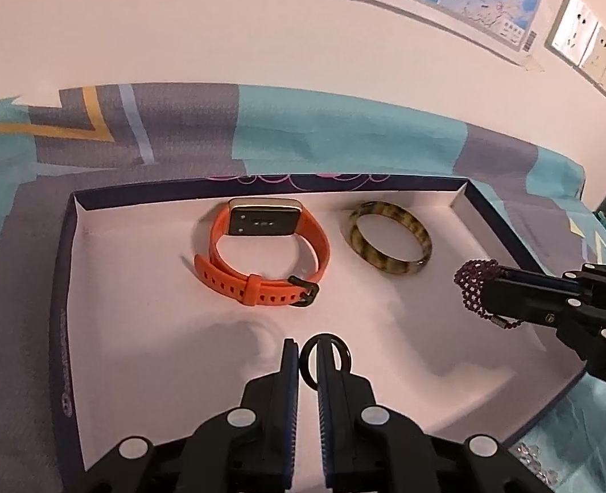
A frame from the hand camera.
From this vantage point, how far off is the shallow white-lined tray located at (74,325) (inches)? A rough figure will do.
5
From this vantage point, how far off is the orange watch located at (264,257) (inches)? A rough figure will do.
8
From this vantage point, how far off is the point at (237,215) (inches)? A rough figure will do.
8
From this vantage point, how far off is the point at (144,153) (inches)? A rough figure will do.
10
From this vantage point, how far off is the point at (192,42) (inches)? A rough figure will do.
9
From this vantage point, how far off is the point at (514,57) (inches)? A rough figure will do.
12
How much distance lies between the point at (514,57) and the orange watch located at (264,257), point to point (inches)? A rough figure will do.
14
